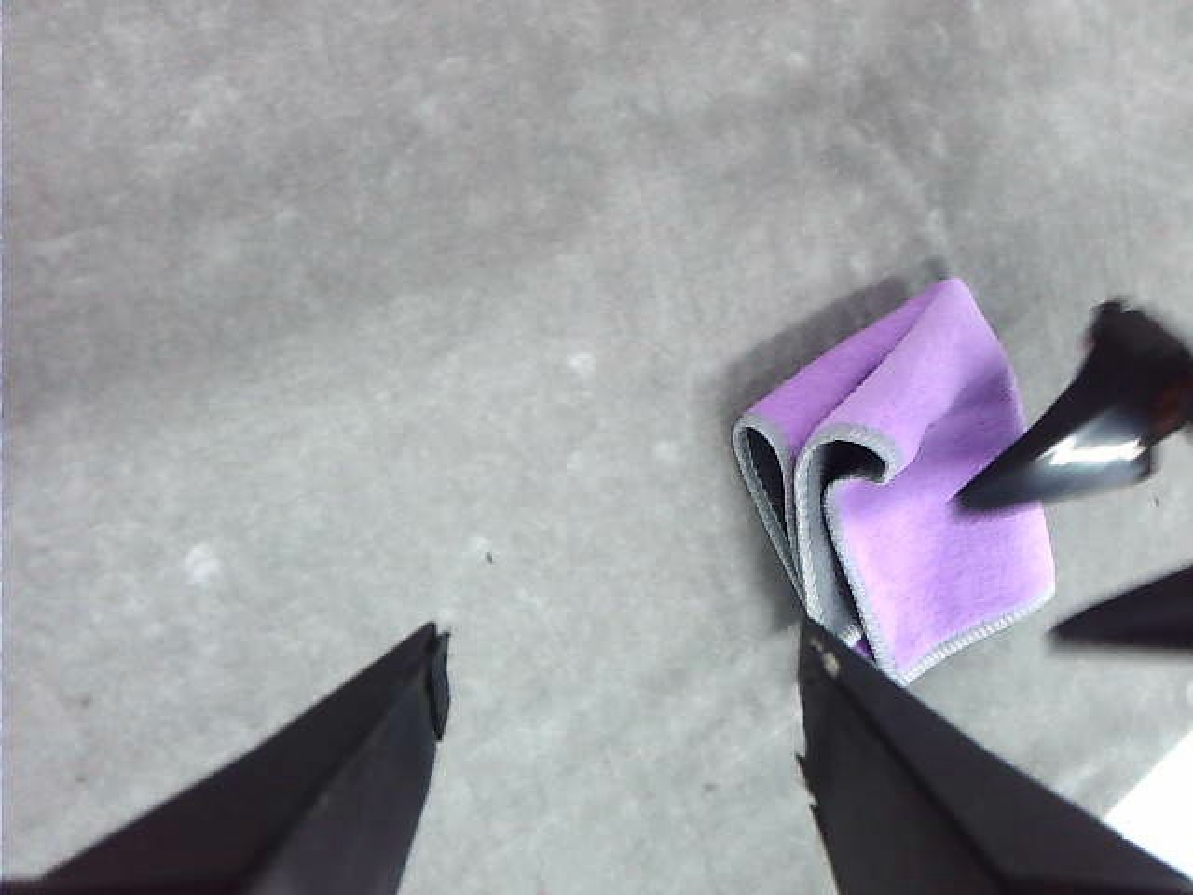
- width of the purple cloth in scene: 108 mm
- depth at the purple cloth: 291 mm
